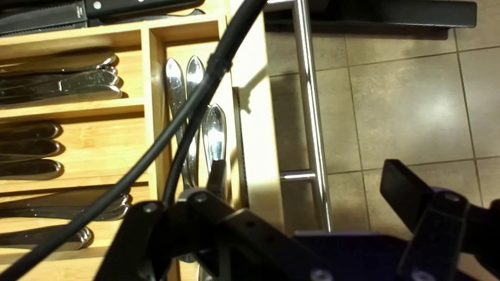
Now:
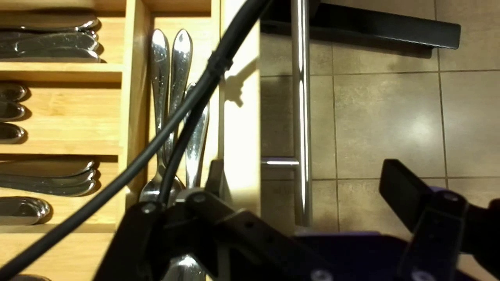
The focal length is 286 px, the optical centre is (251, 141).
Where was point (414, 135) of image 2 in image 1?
[437, 119]
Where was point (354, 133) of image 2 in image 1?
[376, 123]
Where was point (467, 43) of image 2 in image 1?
[484, 20]
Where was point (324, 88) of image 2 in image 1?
[341, 81]
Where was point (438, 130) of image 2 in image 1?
[462, 111]
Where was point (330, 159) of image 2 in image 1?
[354, 151]
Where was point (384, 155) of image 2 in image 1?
[408, 142]
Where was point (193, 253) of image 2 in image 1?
on the gripper
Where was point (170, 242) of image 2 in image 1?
on the gripper
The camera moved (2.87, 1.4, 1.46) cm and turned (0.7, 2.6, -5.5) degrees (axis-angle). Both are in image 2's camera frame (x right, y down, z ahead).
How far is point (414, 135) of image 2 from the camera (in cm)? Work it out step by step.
Same point in image 1: (437, 119)
Lens distortion: small
Corrected for the turn = (437, 119) rotated by (-0.7, -2.6, 5.5) degrees = (420, 140)
Parallax in x = 420 - 414 = 6 px, too small to triangulate
Depth by eye ≈ 93.3 cm
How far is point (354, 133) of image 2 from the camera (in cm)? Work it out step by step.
Same point in image 1: (376, 123)
Lens distortion: small
Corrected for the turn = (376, 123) rotated by (-0.7, -2.6, 5.5) degrees = (362, 138)
Parallax in x = 362 - 354 = 8 px, too small to triangulate
Depth by eye ≈ 93.9 cm
